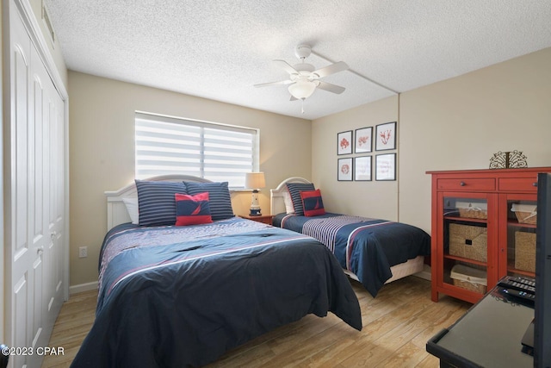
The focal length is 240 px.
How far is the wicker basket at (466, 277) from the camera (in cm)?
235.0
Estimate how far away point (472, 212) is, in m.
2.32
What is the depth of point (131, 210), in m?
2.73
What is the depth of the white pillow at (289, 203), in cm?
402.1
